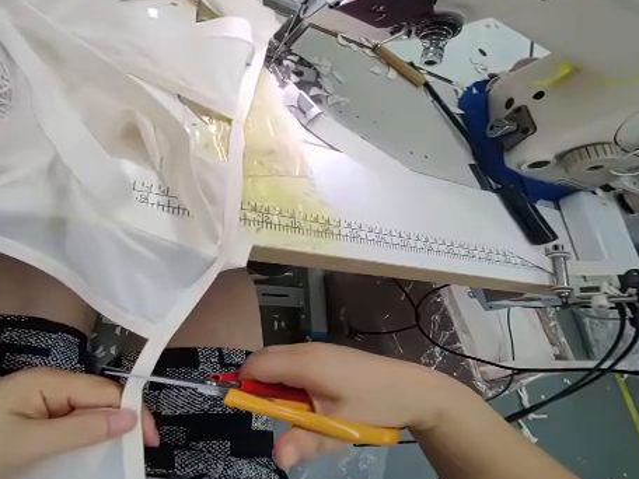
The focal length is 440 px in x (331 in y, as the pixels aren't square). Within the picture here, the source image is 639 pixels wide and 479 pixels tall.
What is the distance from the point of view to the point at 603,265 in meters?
0.515

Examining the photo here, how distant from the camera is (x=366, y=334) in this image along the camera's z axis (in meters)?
1.052

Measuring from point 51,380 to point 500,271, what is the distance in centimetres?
37.9

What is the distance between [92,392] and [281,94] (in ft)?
0.965

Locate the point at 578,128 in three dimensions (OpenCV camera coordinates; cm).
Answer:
(21.6, -12.6, 42.4)

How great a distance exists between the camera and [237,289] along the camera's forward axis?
1.568 ft

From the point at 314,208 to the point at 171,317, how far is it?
0.491ft

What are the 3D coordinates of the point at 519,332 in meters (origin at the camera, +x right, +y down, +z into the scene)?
(0.452, 0.286, 1.122)

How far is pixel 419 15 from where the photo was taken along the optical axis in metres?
0.276

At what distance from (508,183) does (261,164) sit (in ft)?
0.935

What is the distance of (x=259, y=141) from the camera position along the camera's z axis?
315 mm

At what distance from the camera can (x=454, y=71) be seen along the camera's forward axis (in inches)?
21.64

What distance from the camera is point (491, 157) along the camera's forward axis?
0.482 m

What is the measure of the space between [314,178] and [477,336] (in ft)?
2.769

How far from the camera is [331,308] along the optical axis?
3.735 feet

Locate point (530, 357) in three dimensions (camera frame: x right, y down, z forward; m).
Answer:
(0.477, 0.363, 1.125)

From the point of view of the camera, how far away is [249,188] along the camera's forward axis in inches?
11.57

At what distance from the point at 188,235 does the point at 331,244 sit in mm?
109
